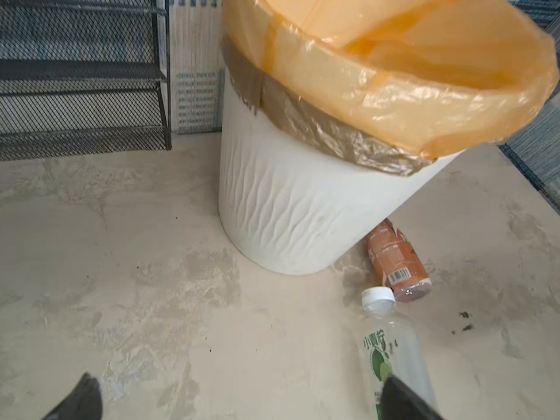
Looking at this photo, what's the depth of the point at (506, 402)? Around 42.5 centimeters.
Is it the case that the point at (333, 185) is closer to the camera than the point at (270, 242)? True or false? True.
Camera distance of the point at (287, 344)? Its depth is about 38.0 centimeters.
